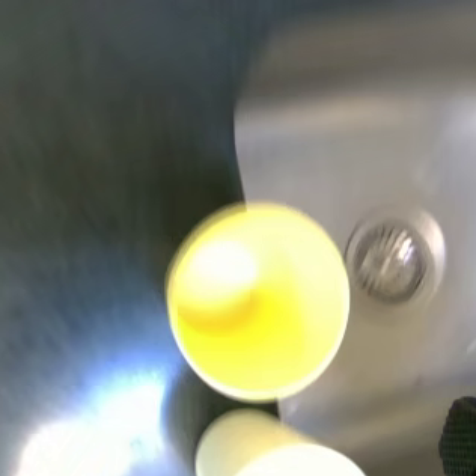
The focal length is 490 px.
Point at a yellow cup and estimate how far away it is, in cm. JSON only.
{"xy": [256, 288], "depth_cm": 26.0}
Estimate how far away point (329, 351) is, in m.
0.196
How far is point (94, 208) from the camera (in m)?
0.256
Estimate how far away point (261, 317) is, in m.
0.250
